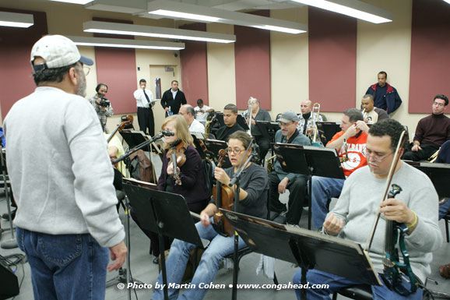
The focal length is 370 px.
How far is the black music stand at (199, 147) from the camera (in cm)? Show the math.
Edge pixels: (196, 134), (203, 159)
Actual span ~ 30.6 cm
Apparent span = sqrt((203 - 196)**2 + (159 - 134)**2) = 26 px
Depth = focal length * actual span / apparent span = 370 * 30.6 / 26 = 435.5 cm
